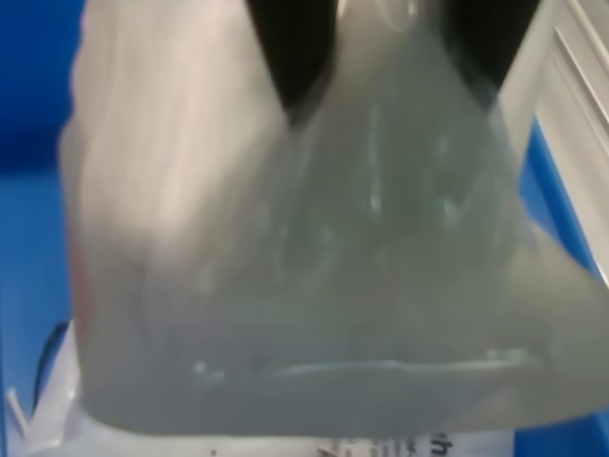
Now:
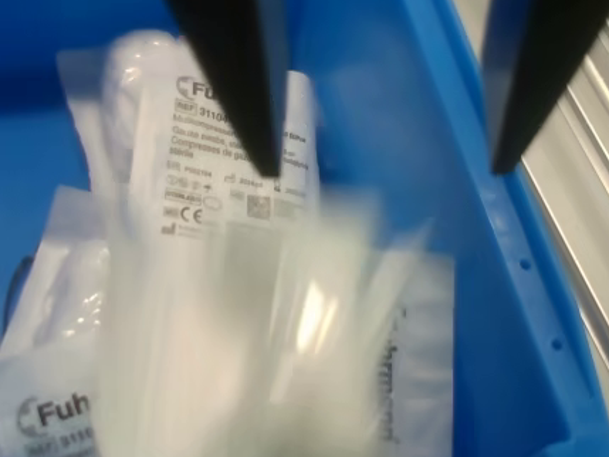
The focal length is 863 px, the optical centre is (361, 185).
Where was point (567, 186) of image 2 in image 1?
out of view
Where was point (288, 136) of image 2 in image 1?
hidden
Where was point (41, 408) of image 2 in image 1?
out of view
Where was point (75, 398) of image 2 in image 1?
out of view
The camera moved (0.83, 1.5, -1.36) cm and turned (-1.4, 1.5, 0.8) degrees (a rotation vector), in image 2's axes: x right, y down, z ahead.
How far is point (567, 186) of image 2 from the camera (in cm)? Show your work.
Match in image 1: out of view, so can't triangulate
Estimated depth ≈ 37.1 cm
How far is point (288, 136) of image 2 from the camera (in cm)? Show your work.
Match in image 1: hidden, so can't triangulate
Estimated depth ≈ 31.0 cm
